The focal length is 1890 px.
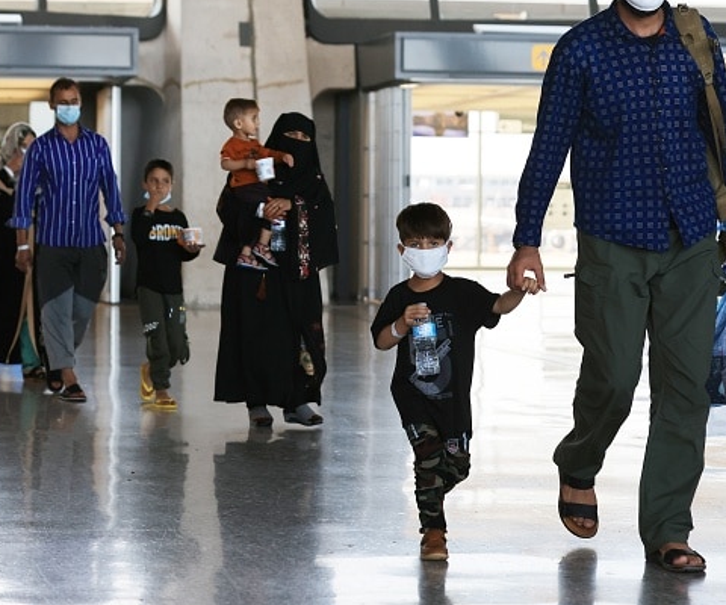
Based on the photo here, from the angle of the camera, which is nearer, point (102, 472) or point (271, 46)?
point (102, 472)

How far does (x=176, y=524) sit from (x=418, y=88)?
56.0 feet

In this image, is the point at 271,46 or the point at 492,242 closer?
the point at 271,46

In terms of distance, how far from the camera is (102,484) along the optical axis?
263 inches

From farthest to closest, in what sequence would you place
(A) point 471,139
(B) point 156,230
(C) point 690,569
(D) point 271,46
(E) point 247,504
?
(A) point 471,139 > (D) point 271,46 > (B) point 156,230 > (E) point 247,504 > (C) point 690,569

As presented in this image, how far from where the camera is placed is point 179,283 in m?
9.81

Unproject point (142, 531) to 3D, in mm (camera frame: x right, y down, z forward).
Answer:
(-663, 690, 5702)

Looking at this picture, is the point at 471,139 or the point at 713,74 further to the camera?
the point at 471,139

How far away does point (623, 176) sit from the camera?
16.8ft

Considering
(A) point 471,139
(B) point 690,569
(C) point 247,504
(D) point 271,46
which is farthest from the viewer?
(A) point 471,139

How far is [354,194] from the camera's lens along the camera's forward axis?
21.5 metres

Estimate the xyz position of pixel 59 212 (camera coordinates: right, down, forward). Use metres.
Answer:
(-1.53, -0.46, 9.56)

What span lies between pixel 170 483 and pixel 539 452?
1648 mm

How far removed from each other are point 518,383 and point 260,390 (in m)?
2.63

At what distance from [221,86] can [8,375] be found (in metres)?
8.61

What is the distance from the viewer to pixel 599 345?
518 centimetres

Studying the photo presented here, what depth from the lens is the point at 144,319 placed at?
9.69m

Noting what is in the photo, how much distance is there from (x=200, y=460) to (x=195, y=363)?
4.70 meters

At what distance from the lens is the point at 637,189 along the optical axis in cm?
511

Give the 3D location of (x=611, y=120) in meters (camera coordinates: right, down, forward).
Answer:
(0.68, -0.50, 5.15)

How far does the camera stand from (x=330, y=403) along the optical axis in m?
9.59

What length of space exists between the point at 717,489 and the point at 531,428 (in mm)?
1967

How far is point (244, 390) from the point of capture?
857cm
